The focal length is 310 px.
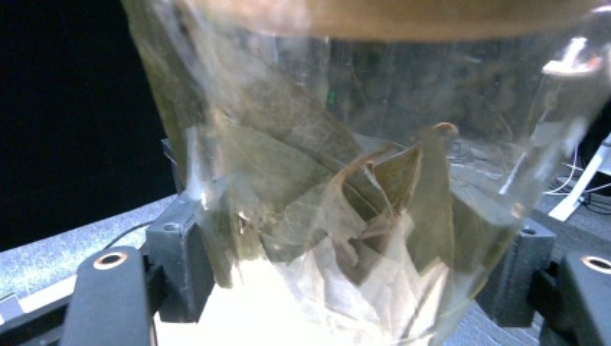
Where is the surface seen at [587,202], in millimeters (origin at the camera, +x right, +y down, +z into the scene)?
(1626, 172, 1791)

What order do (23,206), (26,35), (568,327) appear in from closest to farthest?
(568,327) → (26,35) → (23,206)

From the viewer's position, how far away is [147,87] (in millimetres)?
1072

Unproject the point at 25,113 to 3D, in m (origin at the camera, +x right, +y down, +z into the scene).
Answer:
(-0.825, -0.176, 0.918)

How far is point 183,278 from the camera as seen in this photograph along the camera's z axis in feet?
0.235

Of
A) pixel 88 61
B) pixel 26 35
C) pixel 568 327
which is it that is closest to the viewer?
pixel 568 327

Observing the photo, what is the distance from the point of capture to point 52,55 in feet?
2.920

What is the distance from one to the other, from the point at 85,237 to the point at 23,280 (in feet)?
0.733

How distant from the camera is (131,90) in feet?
3.440

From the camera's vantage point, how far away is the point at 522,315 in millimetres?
74

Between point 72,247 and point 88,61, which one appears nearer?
point 88,61

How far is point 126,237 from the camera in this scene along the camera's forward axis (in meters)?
1.262

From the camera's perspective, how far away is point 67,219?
1149 millimetres

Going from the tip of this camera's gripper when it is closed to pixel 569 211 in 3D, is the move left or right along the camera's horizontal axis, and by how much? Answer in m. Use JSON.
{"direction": "right", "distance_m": 1.405}

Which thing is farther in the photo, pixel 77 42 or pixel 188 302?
pixel 77 42

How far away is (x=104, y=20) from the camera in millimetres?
919

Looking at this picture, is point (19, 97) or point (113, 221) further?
point (113, 221)

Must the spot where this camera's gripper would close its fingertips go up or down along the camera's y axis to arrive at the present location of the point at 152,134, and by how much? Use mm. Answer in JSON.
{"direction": "up", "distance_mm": 147}

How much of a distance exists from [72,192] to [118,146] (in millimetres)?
231

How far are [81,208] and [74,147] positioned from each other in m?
0.255

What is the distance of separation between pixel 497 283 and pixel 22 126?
1246 millimetres

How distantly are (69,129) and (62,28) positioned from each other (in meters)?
0.303

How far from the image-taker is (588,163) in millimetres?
1717

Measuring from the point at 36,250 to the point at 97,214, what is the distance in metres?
0.254

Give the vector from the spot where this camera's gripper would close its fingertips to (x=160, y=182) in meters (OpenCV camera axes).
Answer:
(-0.599, 0.033, 1.166)

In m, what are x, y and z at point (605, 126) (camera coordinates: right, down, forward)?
(1.486, -0.230, 1.538)

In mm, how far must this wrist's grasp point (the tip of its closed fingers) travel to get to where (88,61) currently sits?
1119
